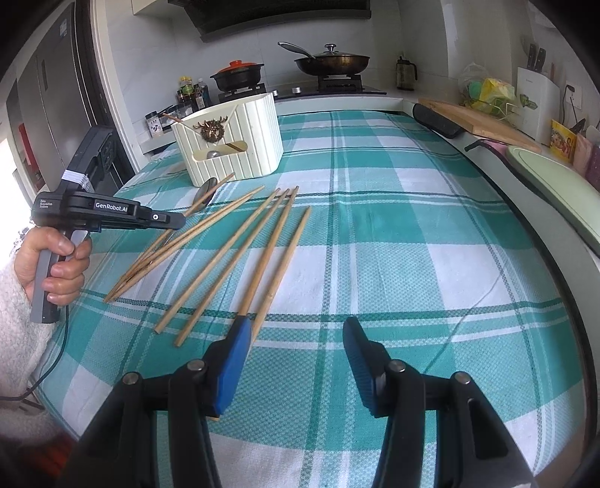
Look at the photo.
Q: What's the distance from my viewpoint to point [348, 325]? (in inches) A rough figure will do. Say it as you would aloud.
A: Four inches
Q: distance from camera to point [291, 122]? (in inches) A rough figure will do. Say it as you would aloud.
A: Twenty-four inches
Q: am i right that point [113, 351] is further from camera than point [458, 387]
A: Yes
